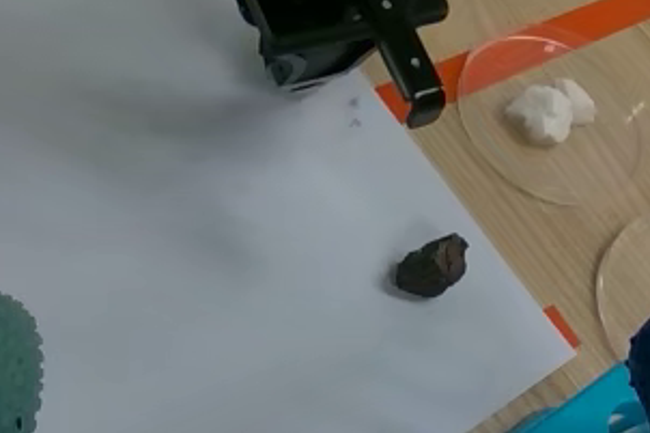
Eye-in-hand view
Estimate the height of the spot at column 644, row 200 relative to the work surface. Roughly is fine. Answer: The spot at column 644, row 200 is 0 cm above the work surface.
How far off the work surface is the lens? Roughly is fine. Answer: The lens's height over the work surface is 27 cm.
